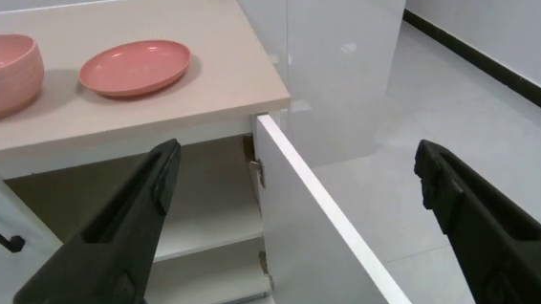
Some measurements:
The spot at pixel (x=326, y=69) has a depth from the camera of one hundred ten centimetres.
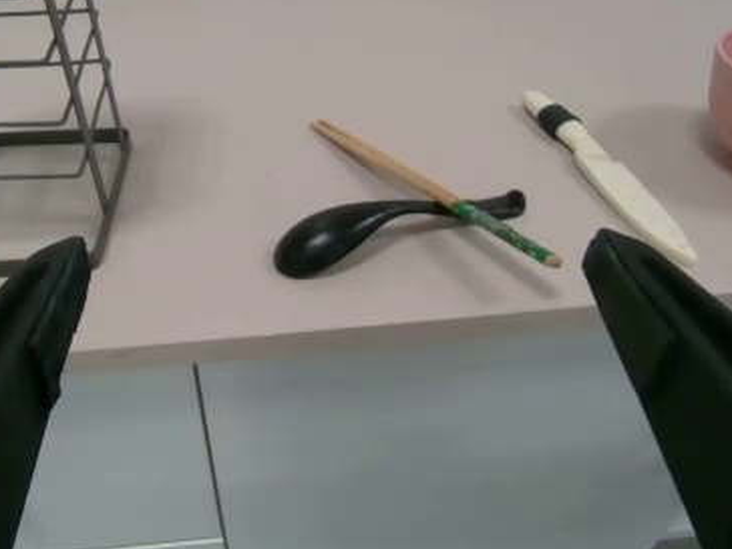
The black spoon at (x=322, y=238) has a depth from the camera of thirty-seven centimetres.
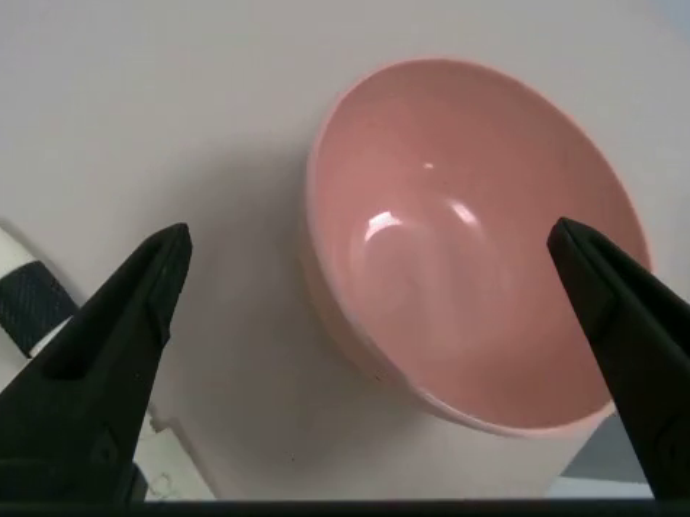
The bowl at (x=472, y=275) has a depth from the camera of twenty-five centimetres.
